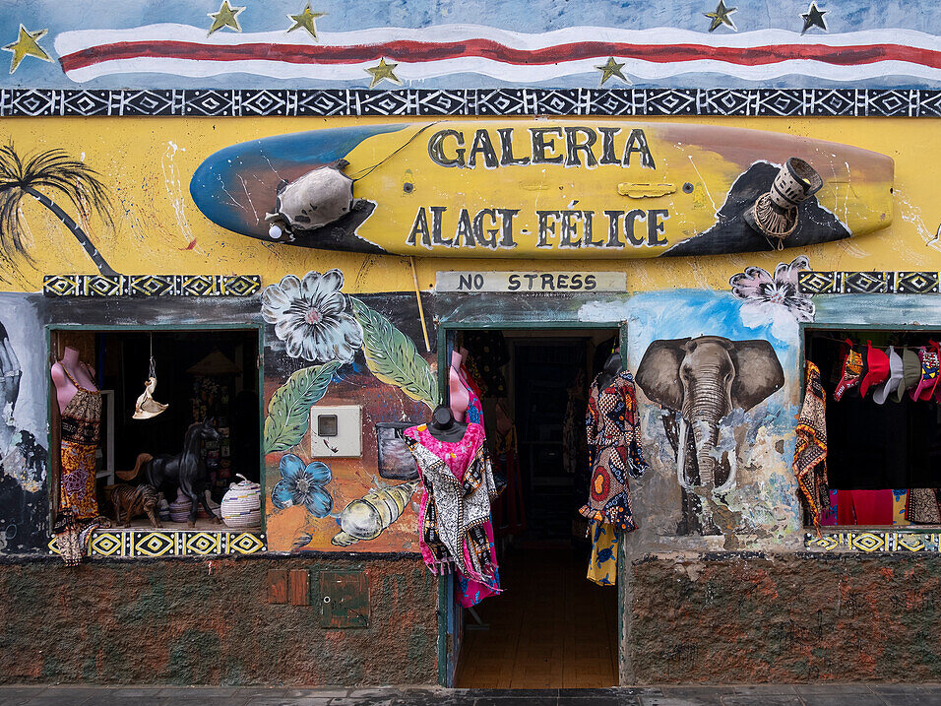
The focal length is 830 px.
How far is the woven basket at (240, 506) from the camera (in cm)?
543.8
